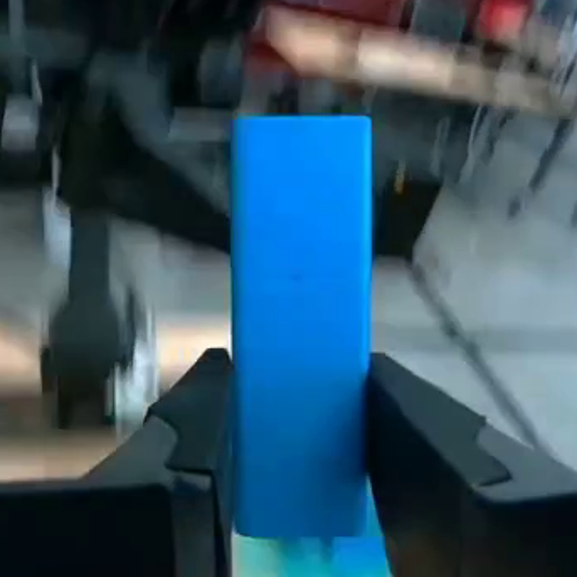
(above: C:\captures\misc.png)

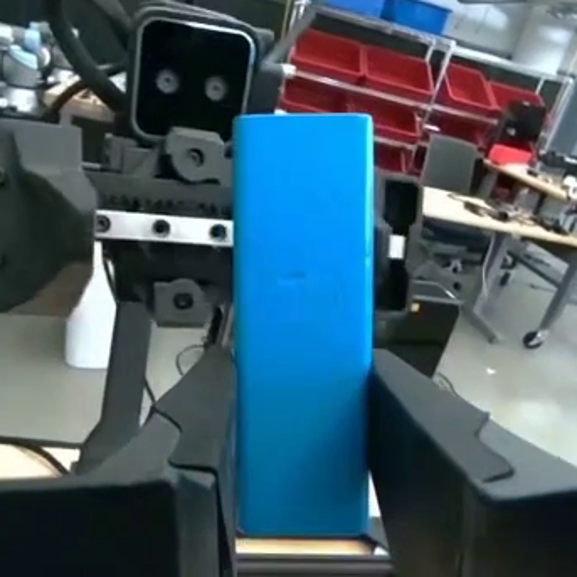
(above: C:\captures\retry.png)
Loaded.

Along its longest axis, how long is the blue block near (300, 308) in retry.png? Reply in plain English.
The physical length of the blue block near (300, 308) in retry.png comes to roughly 74mm.
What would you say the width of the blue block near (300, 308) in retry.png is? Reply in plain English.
A gripper closing on the blue block near (300, 308) in retry.png needs an opening of about 24mm.
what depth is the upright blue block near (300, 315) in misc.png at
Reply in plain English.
The camera is separated from the upright blue block near (300, 315) in misc.png by 91mm.
